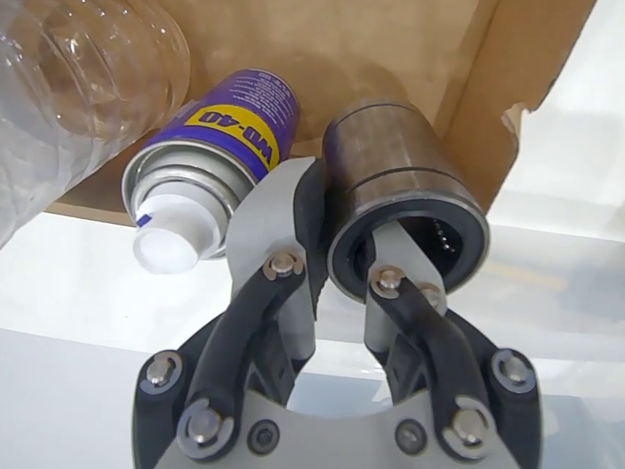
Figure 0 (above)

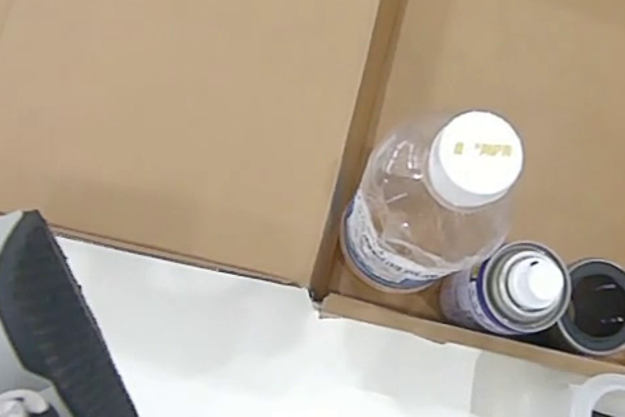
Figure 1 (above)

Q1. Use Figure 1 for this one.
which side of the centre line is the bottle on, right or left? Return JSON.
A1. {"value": "right"}

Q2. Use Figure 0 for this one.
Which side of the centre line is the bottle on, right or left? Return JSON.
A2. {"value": "left"}

